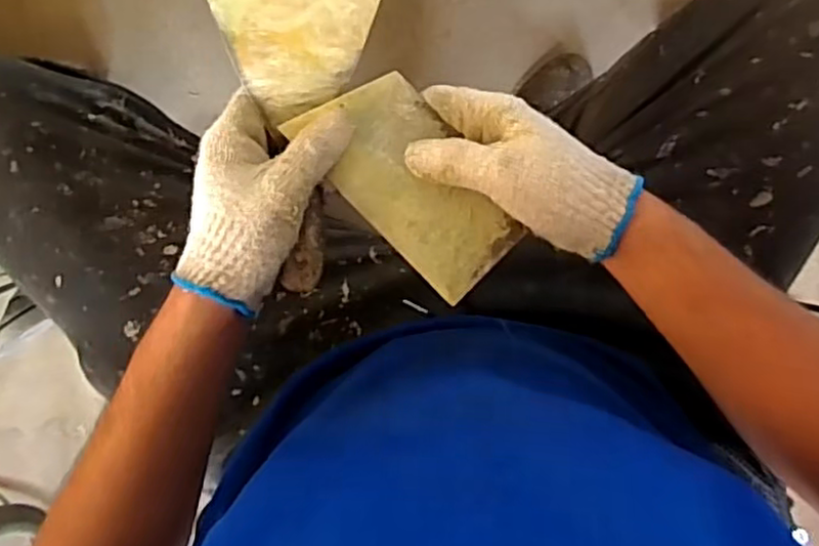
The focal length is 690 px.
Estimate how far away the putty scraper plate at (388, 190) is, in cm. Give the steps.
Opposite edges: (326, 102), (488, 274)
Real span ≈ 13.8 cm
Span in the image = √((488 − 326)² + (274 − 102)²) = 236 px
Distance = focal length × real span / span in the image = 690 × 13.8 / 236 = 40.3 cm
